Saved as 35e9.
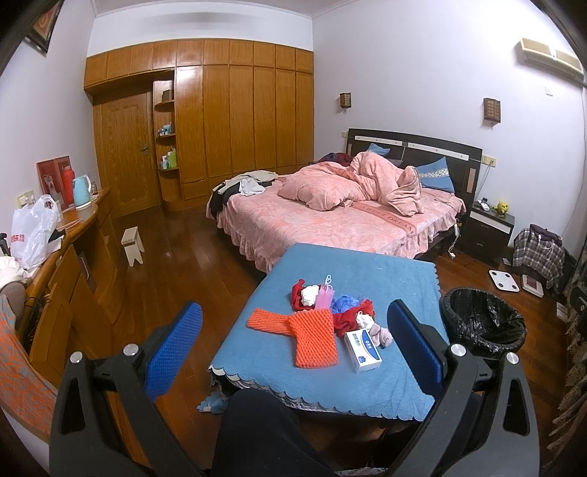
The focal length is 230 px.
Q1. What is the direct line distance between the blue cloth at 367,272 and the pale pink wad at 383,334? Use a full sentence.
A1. Measured in 3D, the distance from the blue cloth at 367,272 to the pale pink wad at 383,334 is 32 centimetres.

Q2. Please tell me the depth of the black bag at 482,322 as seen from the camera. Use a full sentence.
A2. Looking through the camera, the black bag at 482,322 is about 58 centimetres away.

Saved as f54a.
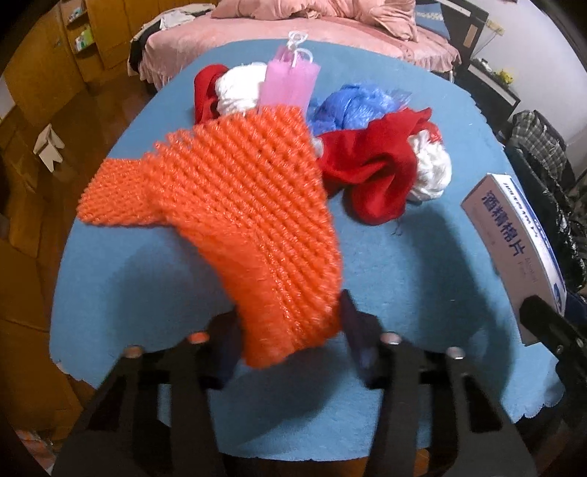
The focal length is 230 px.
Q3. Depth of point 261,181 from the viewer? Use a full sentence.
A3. Seen from the camera, point 261,181 lies at a depth of 11 centimetres.

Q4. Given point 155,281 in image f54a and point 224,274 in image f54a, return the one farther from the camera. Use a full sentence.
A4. Of the pair point 155,281 in image f54a and point 224,274 in image f54a, the one farther out is point 155,281 in image f54a.

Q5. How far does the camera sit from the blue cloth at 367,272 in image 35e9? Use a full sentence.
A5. The estimated depth of the blue cloth at 367,272 in image 35e9 from the camera is 76 centimetres.

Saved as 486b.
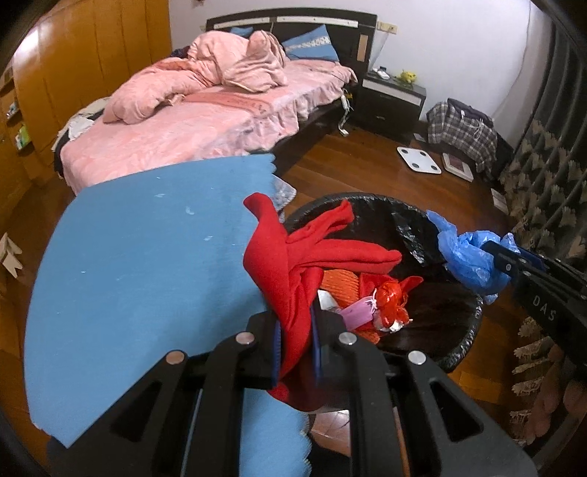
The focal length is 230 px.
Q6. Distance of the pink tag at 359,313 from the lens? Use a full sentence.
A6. Relative to the camera, the pink tag at 359,313 sits at a depth of 36 centimetres.

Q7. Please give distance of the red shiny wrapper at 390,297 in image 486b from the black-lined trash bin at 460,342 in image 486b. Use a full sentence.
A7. From the red shiny wrapper at 390,297 in image 486b to the black-lined trash bin at 460,342 in image 486b it is 16 centimetres.

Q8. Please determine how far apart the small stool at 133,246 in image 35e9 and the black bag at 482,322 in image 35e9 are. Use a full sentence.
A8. The estimated distance from the black bag at 482,322 in image 35e9 to the small stool at 133,246 in image 35e9 is 236 centimetres.

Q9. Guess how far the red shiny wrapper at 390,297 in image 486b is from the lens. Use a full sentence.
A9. The red shiny wrapper at 390,297 in image 486b is at a depth of 36 centimetres.

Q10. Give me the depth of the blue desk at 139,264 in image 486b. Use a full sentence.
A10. The camera is separated from the blue desk at 139,264 in image 486b by 30 centimetres.

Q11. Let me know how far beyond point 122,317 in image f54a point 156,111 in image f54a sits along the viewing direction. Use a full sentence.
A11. Taking point 122,317 in image f54a as the reference, point 156,111 in image f54a is farther away by 10 centimetres.

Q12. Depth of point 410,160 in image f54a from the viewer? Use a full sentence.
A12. The z-distance from the camera to point 410,160 in image f54a is 12 centimetres.

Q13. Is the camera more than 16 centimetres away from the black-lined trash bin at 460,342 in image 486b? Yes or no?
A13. yes

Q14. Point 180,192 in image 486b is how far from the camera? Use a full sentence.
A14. The depth at point 180,192 in image 486b is 40 centimetres.

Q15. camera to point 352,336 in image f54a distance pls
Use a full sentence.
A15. Relative to the camera, point 352,336 in image f54a sits at a depth of 8 centimetres.

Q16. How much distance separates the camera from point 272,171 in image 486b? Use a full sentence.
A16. The depth of point 272,171 in image 486b is 45 centimetres.

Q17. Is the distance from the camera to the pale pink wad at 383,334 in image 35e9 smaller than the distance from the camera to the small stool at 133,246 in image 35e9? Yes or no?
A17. yes

